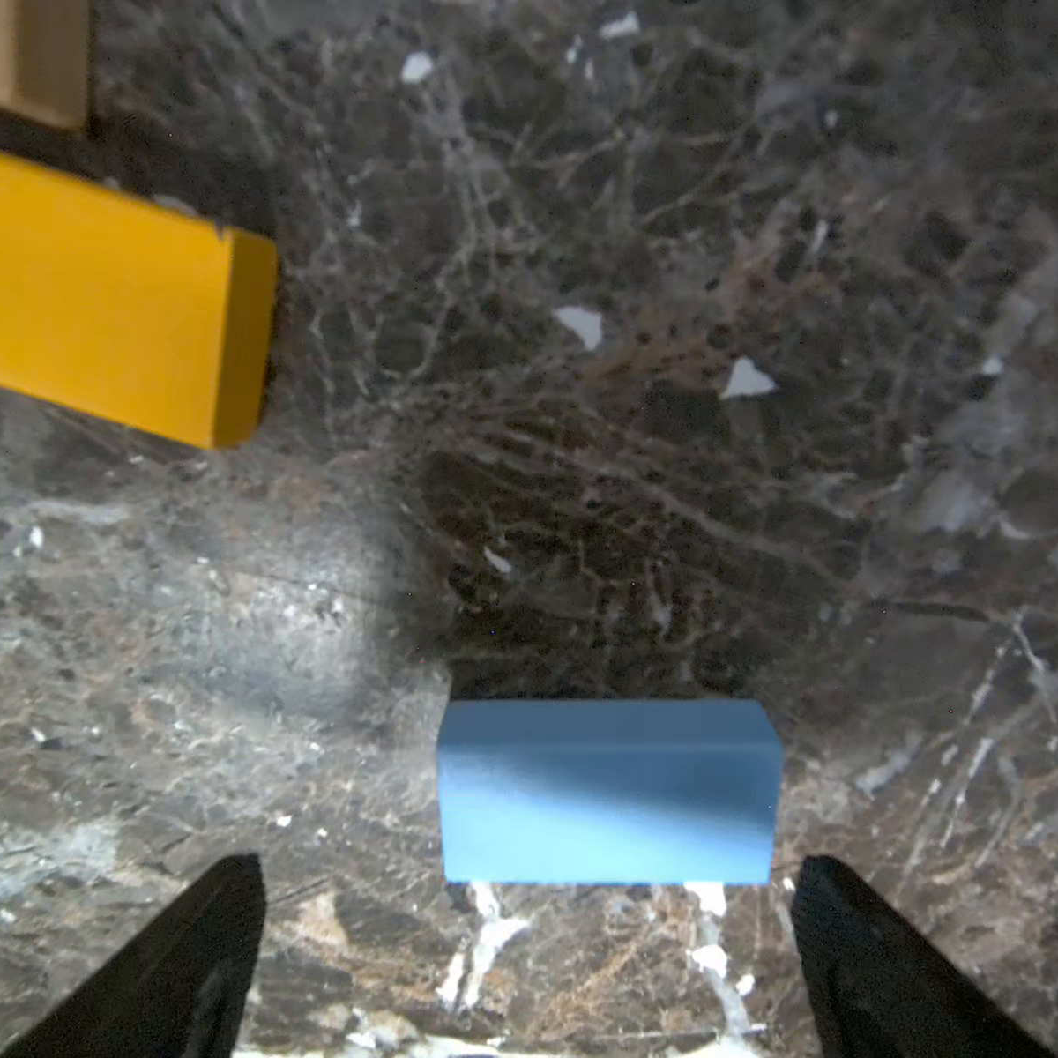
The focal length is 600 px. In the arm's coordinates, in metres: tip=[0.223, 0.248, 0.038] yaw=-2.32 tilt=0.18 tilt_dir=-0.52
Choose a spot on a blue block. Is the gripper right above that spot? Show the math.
Blue block: at (581, 791)
Spot straight below the gripper: (529, 842)
Offset right in the image ~ 0.009 m
Offset up in the image ~ 0.010 m
Image right, in the arm's axes = (cos(yaw), sin(yaw)) = (cos(-2.32), sin(-2.32)) = (-0.681, -0.732)
Image up, in the arm's axes = (-sin(yaw), cos(yaw)) = (0.732, -0.681)
Move = offset right * image right + offset up * image up = 0.009 * (-0.681, -0.732) + 0.010 * (0.732, -0.681) = (0.001, -0.013) m
New position = tip + move = (0.223, 0.248) + (0.001, -0.013) = (0.224, 0.235) m
Length of the move = sqrt(0.001**2 + (-0.013)**2) = 0.013 m
Lined up (within 0.02 m)? 0.013 < 0.02, so yes
